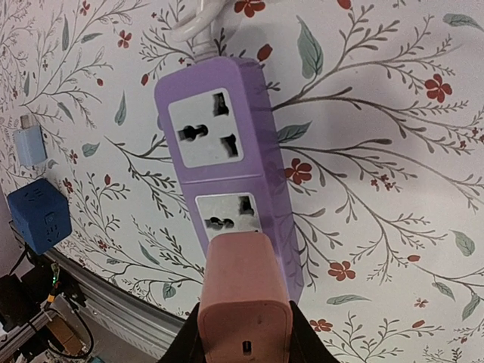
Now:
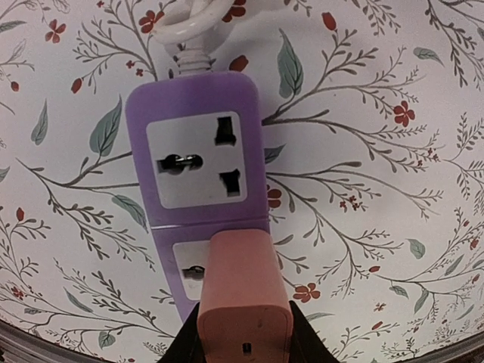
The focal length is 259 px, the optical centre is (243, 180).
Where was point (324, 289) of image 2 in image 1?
[359, 270]
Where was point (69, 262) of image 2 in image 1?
[143, 219]
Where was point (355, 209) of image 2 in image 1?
[388, 189]
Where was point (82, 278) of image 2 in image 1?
[153, 233]
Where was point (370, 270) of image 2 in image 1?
[408, 258]
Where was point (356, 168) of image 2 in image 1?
[386, 146]
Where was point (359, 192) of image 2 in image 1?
[391, 171]
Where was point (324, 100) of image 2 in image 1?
[345, 78]
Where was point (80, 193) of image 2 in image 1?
[151, 162]
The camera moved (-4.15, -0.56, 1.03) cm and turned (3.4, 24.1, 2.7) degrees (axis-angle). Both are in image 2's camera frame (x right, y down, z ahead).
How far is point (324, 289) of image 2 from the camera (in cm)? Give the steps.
In image 1: (359, 270)
Lens distortion: too large to triangulate
Depth by eye: about 15.3 cm
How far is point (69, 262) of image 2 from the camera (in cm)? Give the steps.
In image 1: (143, 219)
Lens distortion: too large to triangulate
Depth by eye: about 14.2 cm
